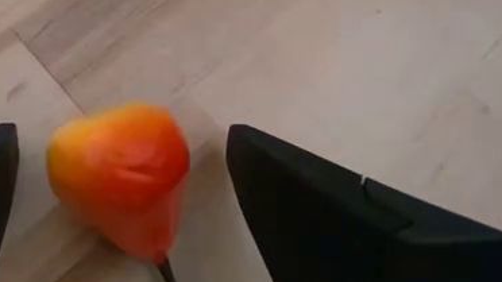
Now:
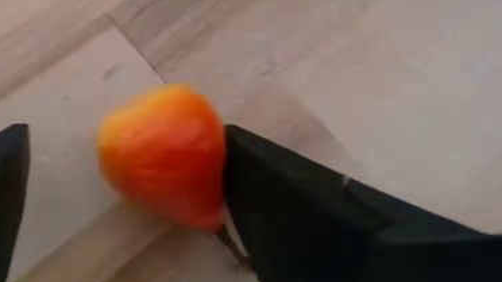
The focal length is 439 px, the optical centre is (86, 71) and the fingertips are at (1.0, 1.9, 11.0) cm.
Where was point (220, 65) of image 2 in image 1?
[131, 81]
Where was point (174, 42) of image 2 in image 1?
[83, 58]
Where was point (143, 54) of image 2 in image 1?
[50, 71]
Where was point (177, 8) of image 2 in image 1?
[86, 22]
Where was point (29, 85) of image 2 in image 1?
out of view
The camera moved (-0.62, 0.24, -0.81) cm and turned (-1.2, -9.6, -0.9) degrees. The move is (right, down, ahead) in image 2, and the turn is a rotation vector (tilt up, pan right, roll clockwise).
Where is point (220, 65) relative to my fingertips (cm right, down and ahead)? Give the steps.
Same point in image 1: (131, 81)
Lens distortion: small
Corrected for the turn = (131, 81) rotated by (1.2, 9.6, 0.9) degrees = (207, 73)
Parallax in x = 207 - 220 = -13 px
Pixels from centre = 207 - 86 = 121 px
Depth = (focal length * move right - pixels from centre * move ahead) / parallax = (439 * (-0.62) - 121 * (-0.81)) / (-13) = (-272.18 - (-98.01)) / (-13) = -174.17 / (-13) = 13.4 cm
Right of the camera = (x - centre x) * depth / focal length = (220 - 86) * 13.4 / 439 = 4.1 cm
Down from the camera = (y - centre y) * depth / focal length = (65 - 71) * 13.4 / 439 = -0.2 cm
From the fingertips = (right, down, depth) - fingertips = (4.1, -0.2, 13.4) - (1.0, 1.9, 11.0) = (3.1, -2.1, 2.4) cm
Between the fingers? no
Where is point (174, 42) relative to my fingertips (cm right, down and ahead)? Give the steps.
Same point in image 1: (83, 58)
Lens distortion: small
Corrected for the turn = (83, 58) rotated by (1.2, 9.6, 0.9) degrees = (157, 49)
Parallax in x = 157 - 174 = -17 px
Pixels from centre = 157 - 86 = 71 px
Depth = (focal length * move right - pixels from centre * move ahead) / parallax = (439 * (-0.62) - 71 * (-0.81)) / (-17) = (-272.18 - (-57.51)) / (-17) = -214.67 / (-17) = 12.6 cm
Right of the camera = (x - centre x) * depth / focal length = (174 - 86) * 12.6 / 439 = 2.5 cm
Down from the camera = (y - centre y) * depth / focal length = (42 - 71) * 12.6 / 439 = -0.8 cm
From the fingertips = (right, down, depth) - fingertips = (2.5, -0.8, 12.6) - (1.0, 1.9, 11.0) = (1.5, -2.7, 1.6) cm
Between the fingers? no
